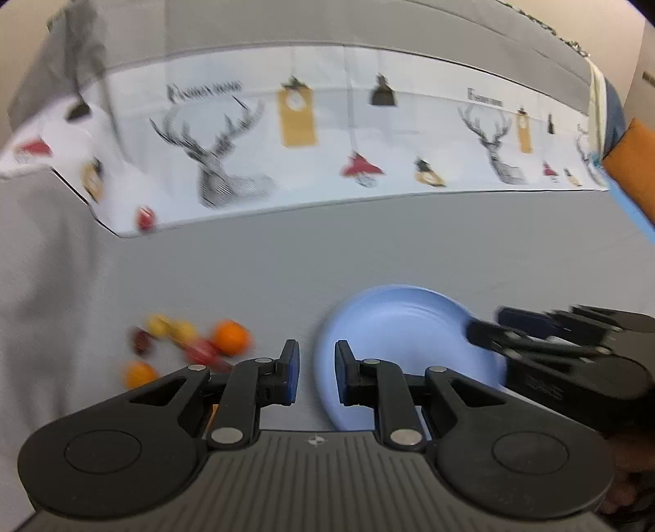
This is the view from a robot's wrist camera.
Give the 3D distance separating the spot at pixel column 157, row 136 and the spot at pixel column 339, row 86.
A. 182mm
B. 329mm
B
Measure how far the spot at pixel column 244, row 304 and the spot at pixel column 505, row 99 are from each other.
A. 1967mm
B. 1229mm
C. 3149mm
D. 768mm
D
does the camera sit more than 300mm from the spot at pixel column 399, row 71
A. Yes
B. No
A
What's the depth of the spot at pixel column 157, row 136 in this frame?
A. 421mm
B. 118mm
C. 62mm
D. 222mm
A
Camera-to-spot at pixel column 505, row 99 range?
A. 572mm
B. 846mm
A
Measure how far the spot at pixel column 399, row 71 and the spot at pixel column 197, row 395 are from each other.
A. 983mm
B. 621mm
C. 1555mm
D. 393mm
B
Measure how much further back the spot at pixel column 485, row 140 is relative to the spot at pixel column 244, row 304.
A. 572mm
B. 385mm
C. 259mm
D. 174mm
C
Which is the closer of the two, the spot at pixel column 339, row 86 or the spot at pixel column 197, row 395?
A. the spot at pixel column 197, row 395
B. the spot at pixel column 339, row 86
A
